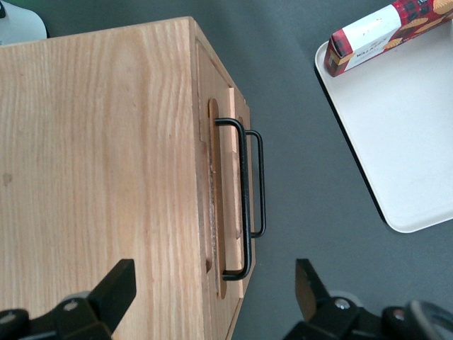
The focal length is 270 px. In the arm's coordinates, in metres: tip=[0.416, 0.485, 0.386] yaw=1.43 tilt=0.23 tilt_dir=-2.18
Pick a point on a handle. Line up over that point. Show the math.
Handle: pixel (245, 199)
Going straight down, the gripper lands at: (247, 218)
Gap right in the image ~ -0.002 m
Gap up in the image ~ 0.020 m
Image right, in the arm's axes = (cos(yaw), sin(yaw)) = (cos(1.43), sin(1.43)) = (0.140, 0.990)
Image up, in the arm's axes = (-sin(yaw), cos(yaw)) = (-0.990, 0.140)
Move = gap right * image right + gap up * image up = -0.002 * (0.140, 0.990) + 0.020 * (-0.990, 0.140) = (-0.020, 0.001) m
Target = tip + move = (0.416, 0.485) + (-0.020, 0.001) = (0.396, 0.486) m
Length of the move = sqrt((-0.020)**2 + 0.001**2) = 0.02002 m
Already lined up (within 0.02 m)? 0.02002 >= 0.02, so no
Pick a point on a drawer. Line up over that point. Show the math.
Drawer: pixel (225, 142)
Going straight down, the gripper lands at: (247, 218)
Gap right in the image ~ -0.032 m
Gap up in the image ~ 0.083 m
Image right, in the arm's axes = (cos(yaw), sin(yaw)) = (cos(1.43), sin(1.43)) = (0.140, 0.990)
Image up, in the arm's axes = (-sin(yaw), cos(yaw)) = (-0.990, 0.140)
Move = gap right * image right + gap up * image up = -0.032 * (0.140, 0.990) + 0.083 * (-0.990, 0.140) = (-0.087, -0.020) m
Target = tip + move = (0.416, 0.485) + (-0.087, -0.020) = (0.329, 0.465) m
Length of the move = sqrt((-0.087)**2 + (-0.020)**2) = 0.089 m
Already lined up (within 0.02 m)? 0.089 >= 0.02, so no
